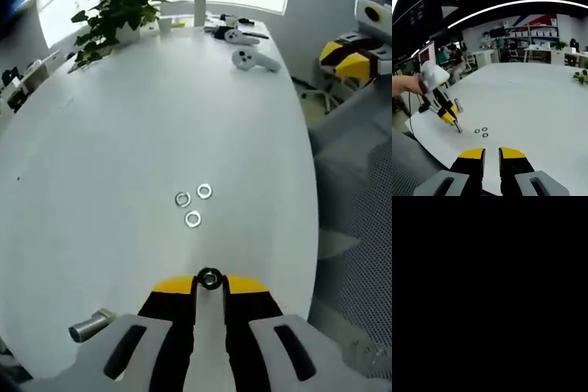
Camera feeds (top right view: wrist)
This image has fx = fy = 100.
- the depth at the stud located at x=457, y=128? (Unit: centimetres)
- About 34.6 centimetres.
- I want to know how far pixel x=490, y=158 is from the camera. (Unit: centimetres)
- I'd say 24.5 centimetres.
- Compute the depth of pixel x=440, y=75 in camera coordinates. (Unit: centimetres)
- Maybe 23.4 centimetres.
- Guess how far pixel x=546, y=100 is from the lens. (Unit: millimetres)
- 420 millimetres, roughly.
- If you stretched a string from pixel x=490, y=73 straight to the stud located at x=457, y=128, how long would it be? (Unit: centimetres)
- 67.2 centimetres or so.
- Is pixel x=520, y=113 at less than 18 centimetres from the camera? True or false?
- false
